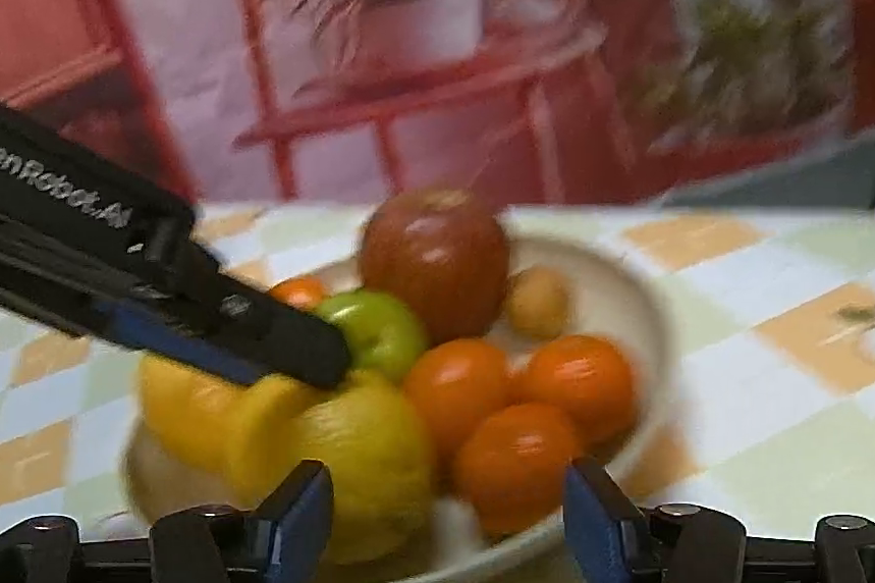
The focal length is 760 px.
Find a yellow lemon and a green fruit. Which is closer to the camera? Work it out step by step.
Yellow lemon: at (367, 432), depth ~ 18.8 cm
Green fruit: at (383, 331), depth ~ 24.7 cm
Depths: 18.8 < 24.7
Closer: yellow lemon
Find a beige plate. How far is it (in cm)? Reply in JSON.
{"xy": [615, 304], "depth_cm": 27.3}
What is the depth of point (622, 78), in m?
0.920
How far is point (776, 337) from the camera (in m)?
0.259
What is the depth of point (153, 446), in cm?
25.9
